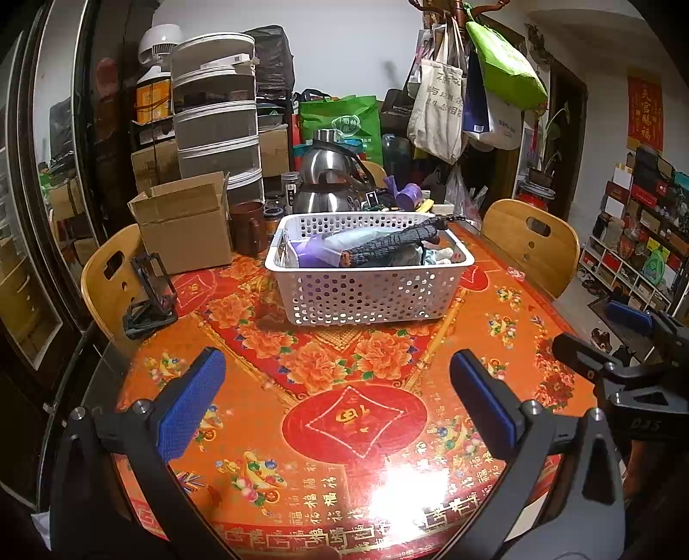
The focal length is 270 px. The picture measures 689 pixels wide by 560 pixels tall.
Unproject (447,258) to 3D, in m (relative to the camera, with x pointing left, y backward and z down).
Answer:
(-0.172, -0.390, -0.022)

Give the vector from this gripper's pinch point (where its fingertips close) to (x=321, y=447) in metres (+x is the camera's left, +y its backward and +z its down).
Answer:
(0.019, -0.124, 0.164)

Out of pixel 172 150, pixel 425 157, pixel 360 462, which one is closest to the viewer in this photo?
pixel 360 462

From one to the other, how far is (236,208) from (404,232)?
1.399 feet

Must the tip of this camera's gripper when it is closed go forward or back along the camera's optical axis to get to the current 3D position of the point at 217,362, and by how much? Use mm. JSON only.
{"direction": "back", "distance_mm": 27}

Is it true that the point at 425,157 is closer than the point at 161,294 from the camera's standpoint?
No

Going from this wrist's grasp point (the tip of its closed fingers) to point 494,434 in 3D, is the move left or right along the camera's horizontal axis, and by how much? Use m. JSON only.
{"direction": "right", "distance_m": 0.053}

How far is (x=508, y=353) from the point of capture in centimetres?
35.1

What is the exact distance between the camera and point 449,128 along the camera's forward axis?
795mm

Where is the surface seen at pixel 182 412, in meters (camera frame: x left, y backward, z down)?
(0.054, -0.071, 0.048)

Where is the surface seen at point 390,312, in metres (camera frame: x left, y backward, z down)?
(-0.081, -0.394, 0.060)

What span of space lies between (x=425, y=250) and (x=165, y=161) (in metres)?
1.05

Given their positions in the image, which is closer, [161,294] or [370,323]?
[370,323]

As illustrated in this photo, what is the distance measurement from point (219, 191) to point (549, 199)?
2.33 m

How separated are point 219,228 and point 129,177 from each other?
31.28 inches

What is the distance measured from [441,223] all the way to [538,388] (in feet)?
0.98

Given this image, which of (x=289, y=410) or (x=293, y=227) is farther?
(x=293, y=227)

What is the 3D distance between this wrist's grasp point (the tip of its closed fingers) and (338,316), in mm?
262

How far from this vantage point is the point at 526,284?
50.2 centimetres

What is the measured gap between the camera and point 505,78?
53.1 cm

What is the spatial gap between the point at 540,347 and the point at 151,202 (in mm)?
792

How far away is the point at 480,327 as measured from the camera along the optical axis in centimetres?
40.5

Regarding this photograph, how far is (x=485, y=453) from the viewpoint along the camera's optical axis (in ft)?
0.74

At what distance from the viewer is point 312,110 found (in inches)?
41.36

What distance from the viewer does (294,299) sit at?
0.37 metres

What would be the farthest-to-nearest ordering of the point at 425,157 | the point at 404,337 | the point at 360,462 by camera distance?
1. the point at 425,157
2. the point at 404,337
3. the point at 360,462

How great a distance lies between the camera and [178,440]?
6.5 cm
